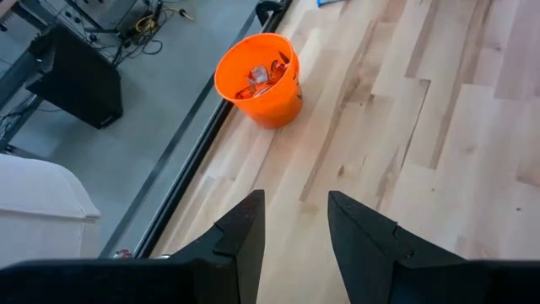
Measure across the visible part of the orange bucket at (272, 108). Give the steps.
Real size ≈ 16.4 cm
Opposite edges: (230, 50), (301, 103)
Size in the image = √((301 − 230)² + (103 − 50)²) = 89 px
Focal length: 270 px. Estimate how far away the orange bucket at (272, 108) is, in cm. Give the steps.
Distance from the camera = focal length × real size / size in the image = 270 × 16.4 / 89 = 49.8 cm
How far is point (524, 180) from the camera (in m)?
0.346
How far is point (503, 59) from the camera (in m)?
0.421
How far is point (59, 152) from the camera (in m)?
2.364
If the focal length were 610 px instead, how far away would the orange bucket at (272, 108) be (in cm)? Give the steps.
Distance from the camera = focal length × real size / size in the image = 610 × 16.4 / 89 = 112.4 cm
